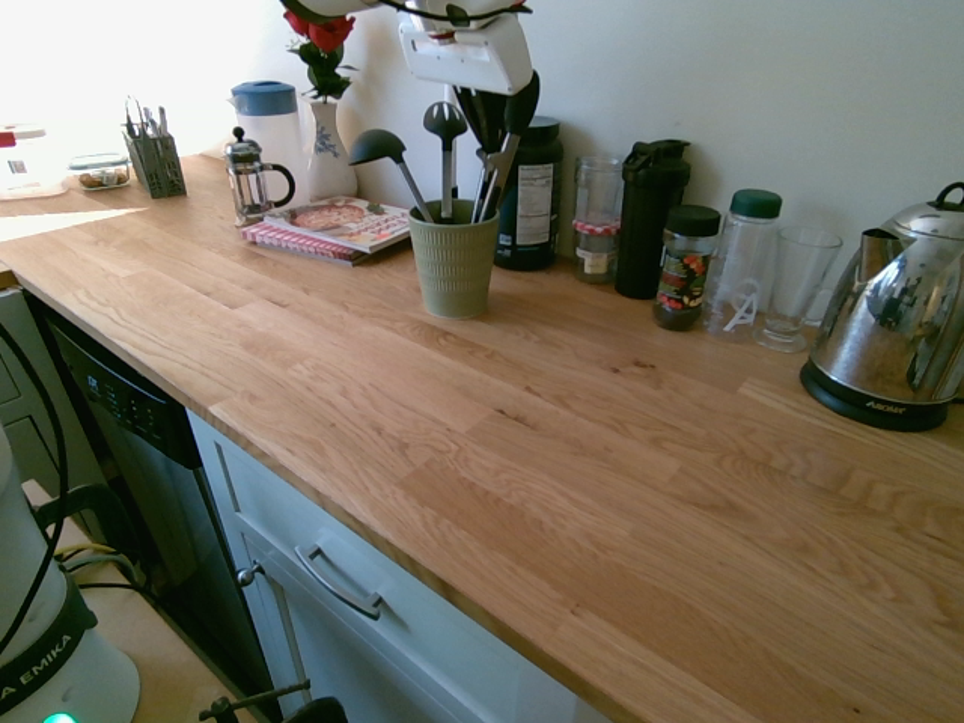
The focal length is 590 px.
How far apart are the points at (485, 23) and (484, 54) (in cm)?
4.3
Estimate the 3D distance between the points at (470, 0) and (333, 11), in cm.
14.3
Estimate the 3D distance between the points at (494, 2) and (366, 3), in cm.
13.5
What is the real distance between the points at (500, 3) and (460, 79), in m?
0.116
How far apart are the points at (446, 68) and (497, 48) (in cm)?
11.6
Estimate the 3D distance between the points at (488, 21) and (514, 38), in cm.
3.3
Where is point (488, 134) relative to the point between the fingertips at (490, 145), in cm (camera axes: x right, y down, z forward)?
-0.2, -0.5, -2.4
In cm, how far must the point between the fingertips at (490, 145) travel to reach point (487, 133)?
2.8
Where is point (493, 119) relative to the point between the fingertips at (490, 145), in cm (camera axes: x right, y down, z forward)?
0.4, -2.2, -3.3
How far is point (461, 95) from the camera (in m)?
0.766
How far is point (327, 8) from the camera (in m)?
0.609
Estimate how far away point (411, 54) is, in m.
0.774
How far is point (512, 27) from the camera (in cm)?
64.7
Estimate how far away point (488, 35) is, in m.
0.637
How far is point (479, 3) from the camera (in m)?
0.623
